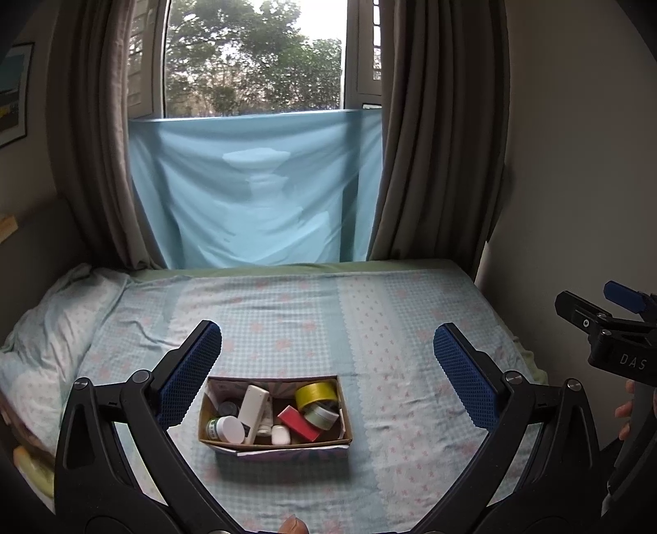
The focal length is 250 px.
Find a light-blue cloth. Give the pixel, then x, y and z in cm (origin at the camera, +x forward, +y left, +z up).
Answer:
(255,189), at (107.6, 32.5, 29.6)

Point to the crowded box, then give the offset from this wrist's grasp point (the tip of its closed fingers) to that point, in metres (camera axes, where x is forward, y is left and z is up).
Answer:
(274, 446), offset (0.264, 0.107, -0.350)

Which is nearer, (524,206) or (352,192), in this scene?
(524,206)

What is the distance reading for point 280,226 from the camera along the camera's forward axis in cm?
119.6

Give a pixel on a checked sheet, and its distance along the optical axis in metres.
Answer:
(288,321), 0.817 metres

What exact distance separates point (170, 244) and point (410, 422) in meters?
1.307

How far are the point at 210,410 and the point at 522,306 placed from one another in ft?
3.957

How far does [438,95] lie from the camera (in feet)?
2.473

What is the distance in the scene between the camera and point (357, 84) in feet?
2.855

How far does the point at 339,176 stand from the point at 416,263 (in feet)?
1.727

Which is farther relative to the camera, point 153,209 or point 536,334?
point 153,209

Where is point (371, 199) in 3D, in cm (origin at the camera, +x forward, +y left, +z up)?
(114.2, -20.5, 26.3)

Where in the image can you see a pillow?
(53, 329)

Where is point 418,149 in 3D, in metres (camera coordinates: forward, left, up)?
(0.861, -0.345, 0.405)

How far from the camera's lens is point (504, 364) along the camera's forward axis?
2.047 feet

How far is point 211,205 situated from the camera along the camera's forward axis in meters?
1.081

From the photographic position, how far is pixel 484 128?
2.624 feet

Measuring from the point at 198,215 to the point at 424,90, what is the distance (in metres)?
1.114

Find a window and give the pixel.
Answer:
(255,58)

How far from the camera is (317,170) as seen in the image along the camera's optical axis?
1.073 m

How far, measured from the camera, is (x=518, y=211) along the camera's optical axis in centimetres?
85.5

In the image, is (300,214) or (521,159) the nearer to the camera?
(521,159)
